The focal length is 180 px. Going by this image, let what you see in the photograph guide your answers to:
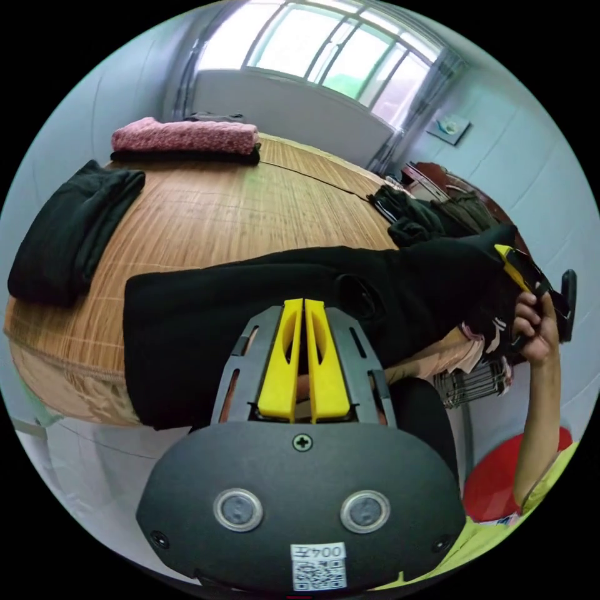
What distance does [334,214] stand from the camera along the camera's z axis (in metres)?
0.53

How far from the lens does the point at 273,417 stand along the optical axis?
0.201 ft

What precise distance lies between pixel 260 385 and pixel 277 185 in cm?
62.7

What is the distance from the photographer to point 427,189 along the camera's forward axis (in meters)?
1.42

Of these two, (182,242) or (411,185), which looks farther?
(411,185)

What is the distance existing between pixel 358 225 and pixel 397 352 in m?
0.46

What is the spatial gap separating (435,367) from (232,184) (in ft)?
2.70

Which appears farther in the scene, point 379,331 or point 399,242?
point 399,242

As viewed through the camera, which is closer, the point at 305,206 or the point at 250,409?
the point at 250,409

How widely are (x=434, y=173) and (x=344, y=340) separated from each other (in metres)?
2.63

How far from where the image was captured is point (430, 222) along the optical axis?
2.133ft

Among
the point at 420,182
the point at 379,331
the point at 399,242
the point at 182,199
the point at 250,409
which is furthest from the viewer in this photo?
the point at 420,182

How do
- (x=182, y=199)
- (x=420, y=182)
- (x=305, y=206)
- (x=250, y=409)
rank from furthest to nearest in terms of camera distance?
1. (x=420, y=182)
2. (x=305, y=206)
3. (x=182, y=199)
4. (x=250, y=409)

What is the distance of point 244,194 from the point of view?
1.387ft

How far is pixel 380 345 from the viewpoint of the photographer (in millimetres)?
258

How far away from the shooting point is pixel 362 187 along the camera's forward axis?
92.0cm

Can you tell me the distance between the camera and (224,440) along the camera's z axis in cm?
4.4

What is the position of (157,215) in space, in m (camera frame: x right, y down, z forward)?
(-0.323, -0.205, 0.285)

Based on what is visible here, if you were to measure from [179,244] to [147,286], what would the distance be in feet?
0.46

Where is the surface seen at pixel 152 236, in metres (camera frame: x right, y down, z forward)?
(-0.294, -0.138, 0.257)

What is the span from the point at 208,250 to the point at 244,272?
138 mm

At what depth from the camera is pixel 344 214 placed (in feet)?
1.86

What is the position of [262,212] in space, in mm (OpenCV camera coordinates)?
(-97, -235, 402)
